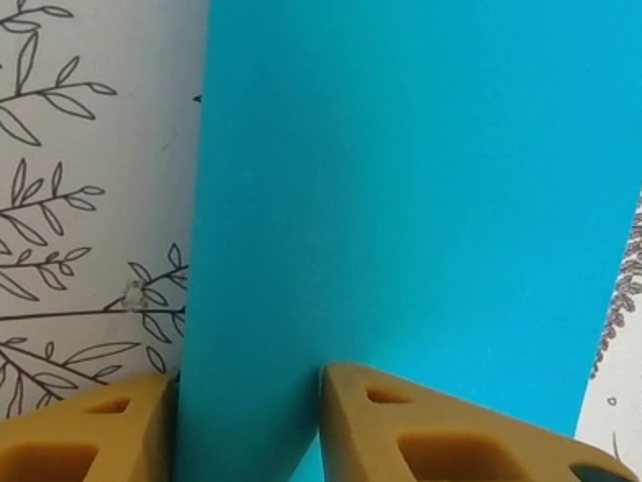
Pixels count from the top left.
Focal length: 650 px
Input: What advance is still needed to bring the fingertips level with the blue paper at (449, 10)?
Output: 0.021m
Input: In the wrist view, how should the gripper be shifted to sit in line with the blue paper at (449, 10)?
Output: Right: 0.028m, up: 0.052m
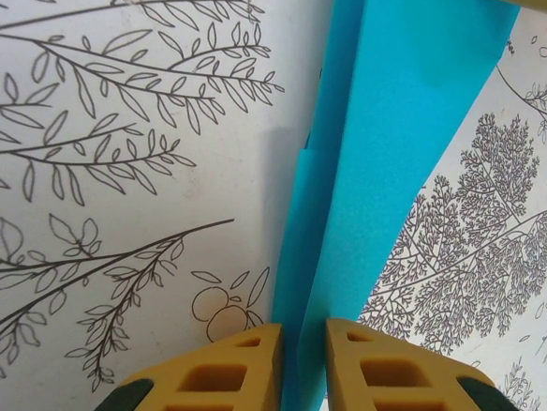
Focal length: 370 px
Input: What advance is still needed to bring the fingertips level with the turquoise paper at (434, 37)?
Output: 0.041m
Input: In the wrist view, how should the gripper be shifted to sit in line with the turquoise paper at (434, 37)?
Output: Right: 0.036m, up: 0.069m
